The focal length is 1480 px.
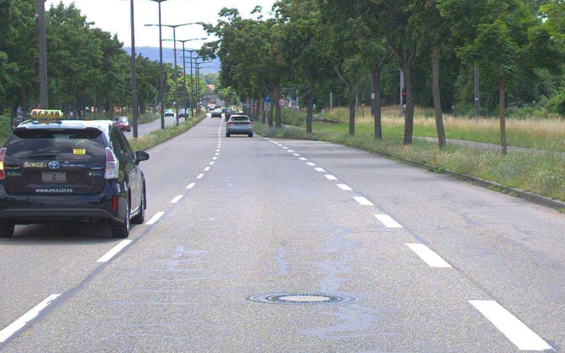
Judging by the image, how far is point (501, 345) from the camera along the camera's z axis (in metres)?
10.5

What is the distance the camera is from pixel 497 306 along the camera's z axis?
12.8 meters

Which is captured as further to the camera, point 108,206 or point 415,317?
point 108,206

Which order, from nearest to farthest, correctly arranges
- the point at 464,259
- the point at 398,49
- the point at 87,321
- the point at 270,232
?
1. the point at 87,321
2. the point at 464,259
3. the point at 270,232
4. the point at 398,49

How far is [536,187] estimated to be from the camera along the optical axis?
3108 centimetres

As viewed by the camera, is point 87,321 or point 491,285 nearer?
point 87,321

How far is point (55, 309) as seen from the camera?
483 inches

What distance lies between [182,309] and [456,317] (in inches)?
89.4

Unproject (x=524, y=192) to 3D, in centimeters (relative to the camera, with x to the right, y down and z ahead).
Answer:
(520, 35, 3177)

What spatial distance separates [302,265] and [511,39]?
2596 centimetres

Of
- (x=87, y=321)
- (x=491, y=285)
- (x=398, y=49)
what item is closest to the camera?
(x=87, y=321)

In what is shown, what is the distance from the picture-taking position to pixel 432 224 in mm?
22669

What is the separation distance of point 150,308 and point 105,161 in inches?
230

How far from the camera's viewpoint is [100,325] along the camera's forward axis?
11.3 metres

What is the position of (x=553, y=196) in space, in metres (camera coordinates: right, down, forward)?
(5.30, 0.39, 28.79)

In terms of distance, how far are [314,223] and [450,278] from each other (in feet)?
25.6

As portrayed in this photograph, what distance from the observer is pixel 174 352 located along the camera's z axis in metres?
10.1

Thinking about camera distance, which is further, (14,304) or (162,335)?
(14,304)

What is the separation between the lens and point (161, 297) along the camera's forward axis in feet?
42.9

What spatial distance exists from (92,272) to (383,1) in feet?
169

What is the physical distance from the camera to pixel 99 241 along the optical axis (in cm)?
1876

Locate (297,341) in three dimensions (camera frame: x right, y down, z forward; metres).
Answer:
(0.10, 1.18, 10.60)

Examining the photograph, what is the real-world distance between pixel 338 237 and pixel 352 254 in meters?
2.48
